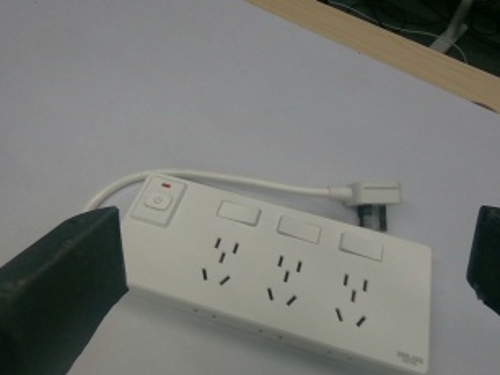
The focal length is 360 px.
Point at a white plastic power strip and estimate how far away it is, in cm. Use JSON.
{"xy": [311, 281], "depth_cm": 22.8}
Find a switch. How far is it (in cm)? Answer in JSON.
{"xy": [293, 227], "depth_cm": 24.8}
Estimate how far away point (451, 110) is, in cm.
36.2
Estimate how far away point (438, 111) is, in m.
0.36
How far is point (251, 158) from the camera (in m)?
0.31
